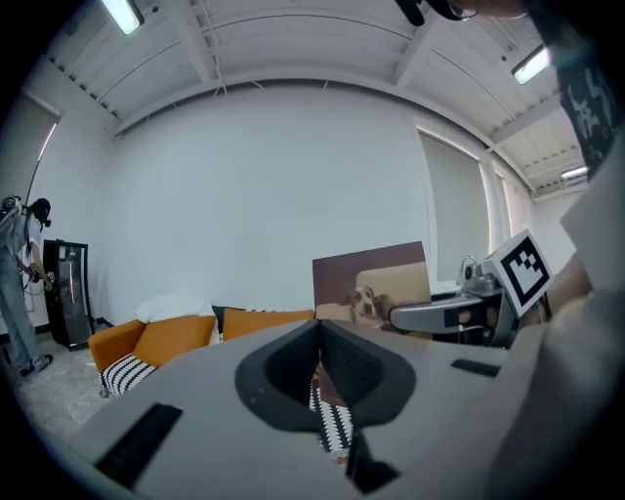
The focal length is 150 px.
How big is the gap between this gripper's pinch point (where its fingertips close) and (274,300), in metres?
0.894

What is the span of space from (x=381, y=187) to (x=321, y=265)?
1042 mm

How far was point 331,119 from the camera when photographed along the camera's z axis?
1.008 metres

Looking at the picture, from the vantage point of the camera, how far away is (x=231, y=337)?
677 mm

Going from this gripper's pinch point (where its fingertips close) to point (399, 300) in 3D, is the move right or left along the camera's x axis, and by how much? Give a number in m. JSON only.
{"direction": "right", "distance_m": 0.093}

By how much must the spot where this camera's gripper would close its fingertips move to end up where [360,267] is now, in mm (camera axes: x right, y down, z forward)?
(54, -30, 81)

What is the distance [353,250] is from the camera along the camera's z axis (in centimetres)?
96.9

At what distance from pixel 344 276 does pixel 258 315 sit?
0.743 metres

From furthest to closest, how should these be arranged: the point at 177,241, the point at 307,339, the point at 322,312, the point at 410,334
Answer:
the point at 177,241 > the point at 322,312 > the point at 410,334 > the point at 307,339

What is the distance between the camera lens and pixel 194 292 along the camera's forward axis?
0.863 m

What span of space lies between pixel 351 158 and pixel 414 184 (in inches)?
22.54

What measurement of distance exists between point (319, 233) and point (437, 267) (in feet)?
3.389

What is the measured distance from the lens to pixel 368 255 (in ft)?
0.626

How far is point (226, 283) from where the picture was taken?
0.893 metres

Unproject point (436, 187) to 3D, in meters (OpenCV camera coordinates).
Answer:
(1.100, -0.571, 1.057)

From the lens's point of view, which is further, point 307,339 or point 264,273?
point 264,273

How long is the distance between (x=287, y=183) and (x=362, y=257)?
93.6 centimetres

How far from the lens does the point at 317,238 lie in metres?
0.958

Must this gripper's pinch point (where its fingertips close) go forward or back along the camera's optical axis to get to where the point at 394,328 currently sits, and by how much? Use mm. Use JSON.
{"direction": "forward", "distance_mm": 40}

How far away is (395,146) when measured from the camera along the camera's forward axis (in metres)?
1.031

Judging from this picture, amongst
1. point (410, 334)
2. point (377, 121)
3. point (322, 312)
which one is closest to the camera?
point (410, 334)

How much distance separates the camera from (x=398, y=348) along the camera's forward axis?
6.2 centimetres

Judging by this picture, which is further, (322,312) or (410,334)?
(322,312)

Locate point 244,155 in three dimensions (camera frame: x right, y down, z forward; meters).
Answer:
(-0.534, -0.717, 0.950)

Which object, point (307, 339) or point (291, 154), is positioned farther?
point (291, 154)

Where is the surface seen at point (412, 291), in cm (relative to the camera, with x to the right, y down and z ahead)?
(11.5, 4.9, 15.1)

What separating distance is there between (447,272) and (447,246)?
0.234 meters
